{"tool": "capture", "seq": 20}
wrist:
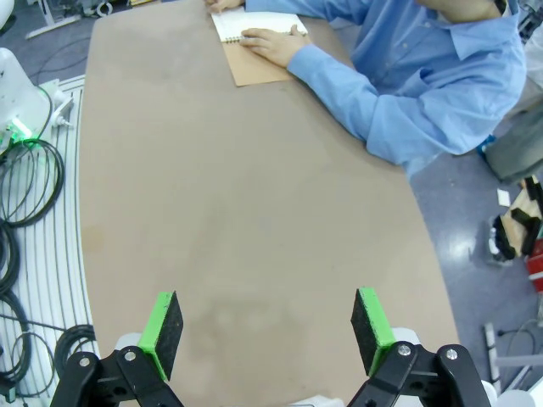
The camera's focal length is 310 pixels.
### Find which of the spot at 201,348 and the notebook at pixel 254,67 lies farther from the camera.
the notebook at pixel 254,67

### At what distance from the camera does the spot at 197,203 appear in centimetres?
48.3 centimeters

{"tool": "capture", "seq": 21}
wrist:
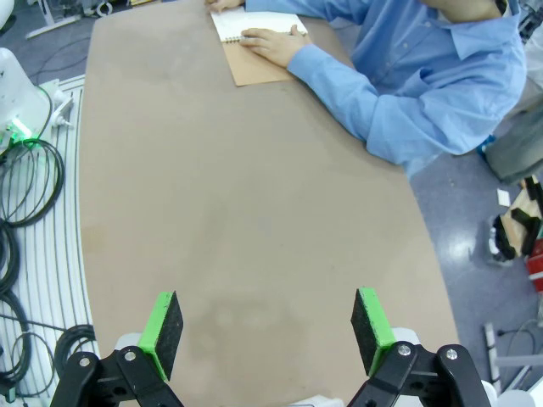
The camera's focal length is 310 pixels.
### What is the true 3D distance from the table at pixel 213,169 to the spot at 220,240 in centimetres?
12.2 centimeters

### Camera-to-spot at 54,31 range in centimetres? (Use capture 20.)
170.2 centimeters

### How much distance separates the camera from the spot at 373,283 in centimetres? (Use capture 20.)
48.2 centimeters

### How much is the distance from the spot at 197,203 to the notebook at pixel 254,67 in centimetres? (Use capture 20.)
31.4 centimeters

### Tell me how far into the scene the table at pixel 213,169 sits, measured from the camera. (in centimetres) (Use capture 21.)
50.5 centimeters

